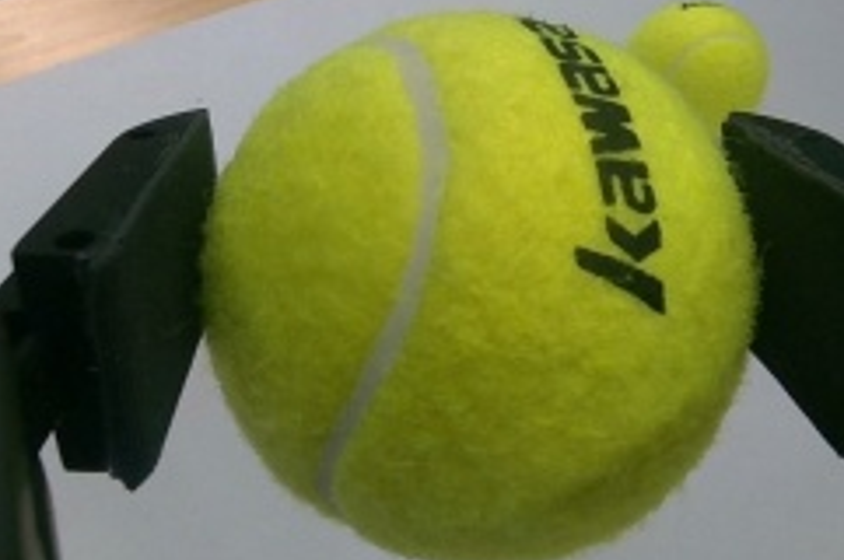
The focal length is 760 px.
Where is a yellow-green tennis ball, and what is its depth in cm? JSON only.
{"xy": [481, 267], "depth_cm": 6.0}
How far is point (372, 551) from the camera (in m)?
0.231
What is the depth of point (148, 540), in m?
0.225
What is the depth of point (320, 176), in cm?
6.6
